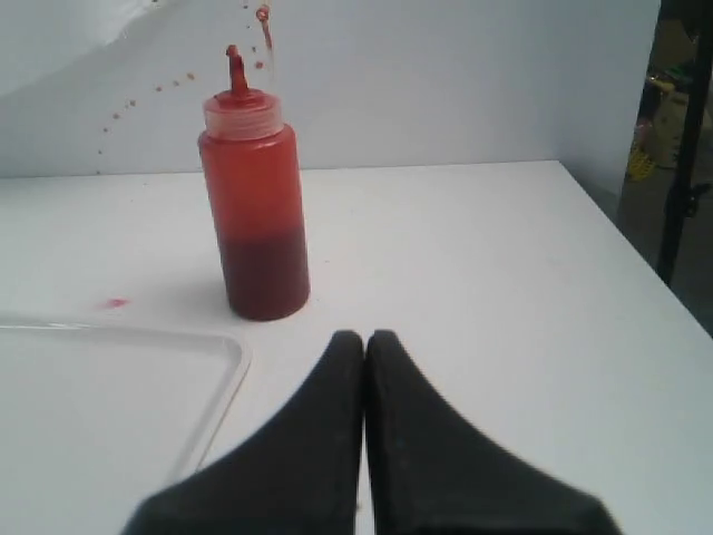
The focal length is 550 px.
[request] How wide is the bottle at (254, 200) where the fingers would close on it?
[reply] 0.068 m, roughly.
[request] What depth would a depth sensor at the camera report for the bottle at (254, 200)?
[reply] Close to 0.400 m.
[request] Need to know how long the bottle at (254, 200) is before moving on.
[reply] 0.211 m, roughly.
